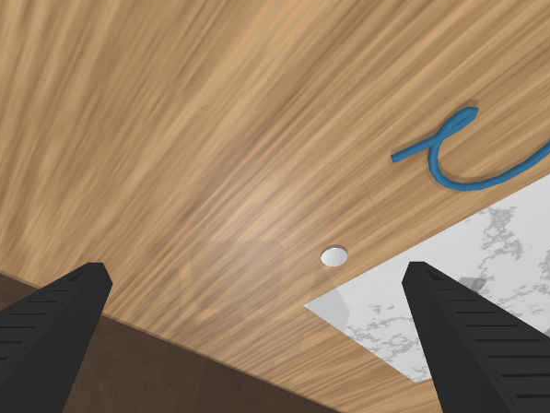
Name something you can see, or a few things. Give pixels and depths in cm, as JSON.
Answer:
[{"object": "coin", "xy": [333, 256], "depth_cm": 24.5}]

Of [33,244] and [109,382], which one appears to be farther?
[109,382]

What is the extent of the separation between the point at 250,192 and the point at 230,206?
1.9 cm

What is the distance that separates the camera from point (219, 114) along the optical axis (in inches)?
6.99

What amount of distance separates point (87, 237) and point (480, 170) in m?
0.29

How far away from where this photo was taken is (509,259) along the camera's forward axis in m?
0.25

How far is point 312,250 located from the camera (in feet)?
0.80

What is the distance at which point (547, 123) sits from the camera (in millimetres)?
179

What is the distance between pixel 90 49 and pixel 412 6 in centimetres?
16.3

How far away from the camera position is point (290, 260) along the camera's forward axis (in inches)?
9.89

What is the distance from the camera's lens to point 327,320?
0.993 ft

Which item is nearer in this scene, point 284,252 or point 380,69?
point 380,69

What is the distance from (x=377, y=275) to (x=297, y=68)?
183 mm

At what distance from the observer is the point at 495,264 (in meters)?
0.25

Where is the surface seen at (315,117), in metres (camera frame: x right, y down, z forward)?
(0.024, -0.052, 0.178)

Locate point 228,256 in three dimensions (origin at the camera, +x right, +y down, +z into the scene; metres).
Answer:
(-0.038, 0.042, 0.249)

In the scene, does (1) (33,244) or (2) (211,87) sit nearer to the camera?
(2) (211,87)

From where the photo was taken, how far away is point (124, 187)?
0.21 m
